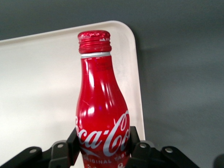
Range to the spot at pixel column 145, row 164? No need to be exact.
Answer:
About 8 cm.
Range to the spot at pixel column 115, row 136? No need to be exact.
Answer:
About 11 cm.
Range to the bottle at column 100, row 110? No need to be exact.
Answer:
About 11 cm.
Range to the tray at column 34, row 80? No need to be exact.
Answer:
About 26 cm.
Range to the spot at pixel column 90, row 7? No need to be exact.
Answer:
About 23 cm.
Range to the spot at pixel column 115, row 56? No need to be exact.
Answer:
About 23 cm.
